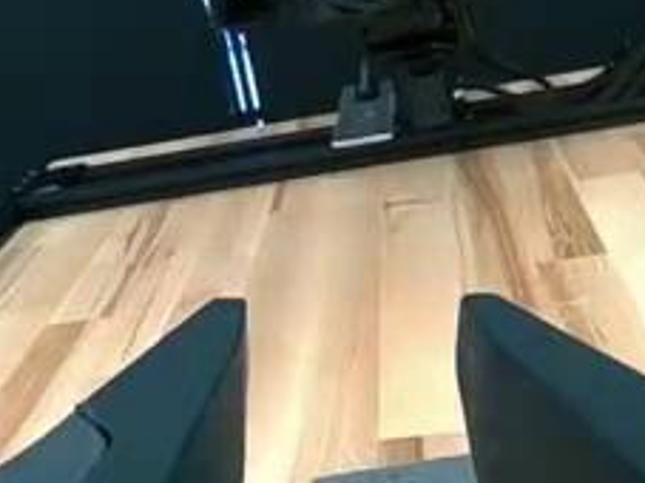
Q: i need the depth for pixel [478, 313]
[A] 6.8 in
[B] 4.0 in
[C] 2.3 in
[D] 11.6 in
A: B
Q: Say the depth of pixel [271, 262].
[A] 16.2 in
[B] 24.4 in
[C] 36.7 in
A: B
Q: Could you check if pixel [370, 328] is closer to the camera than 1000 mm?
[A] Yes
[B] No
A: A
